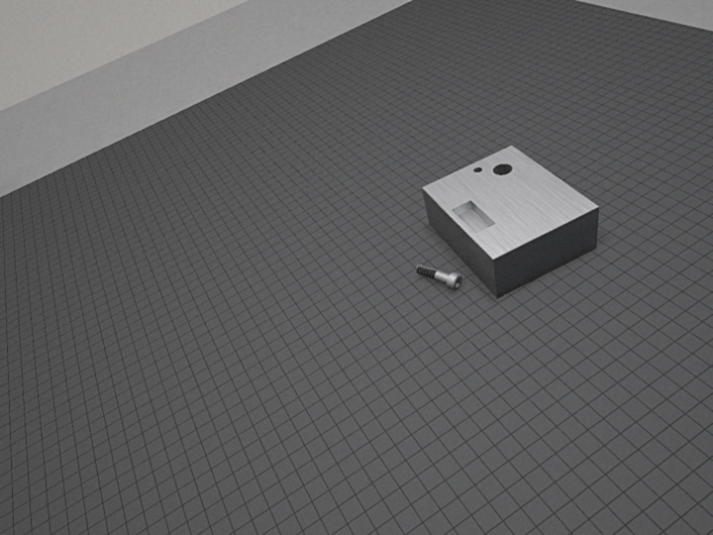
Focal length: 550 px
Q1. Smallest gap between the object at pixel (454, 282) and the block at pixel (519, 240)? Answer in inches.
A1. 0.6

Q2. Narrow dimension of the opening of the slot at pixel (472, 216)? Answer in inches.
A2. 0.8

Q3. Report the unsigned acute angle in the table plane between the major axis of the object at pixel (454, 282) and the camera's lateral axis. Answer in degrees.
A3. 39

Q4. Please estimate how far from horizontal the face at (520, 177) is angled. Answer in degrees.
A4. 0

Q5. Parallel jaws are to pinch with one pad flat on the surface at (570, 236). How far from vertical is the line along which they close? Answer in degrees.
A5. 90

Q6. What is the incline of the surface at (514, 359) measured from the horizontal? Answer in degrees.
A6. 0

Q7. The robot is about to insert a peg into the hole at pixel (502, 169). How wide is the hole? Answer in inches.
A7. 0.7

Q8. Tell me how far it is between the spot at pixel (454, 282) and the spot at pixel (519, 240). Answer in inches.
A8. 2.7

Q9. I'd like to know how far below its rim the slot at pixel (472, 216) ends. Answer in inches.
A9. 0.4

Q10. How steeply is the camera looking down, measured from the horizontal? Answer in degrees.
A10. 42

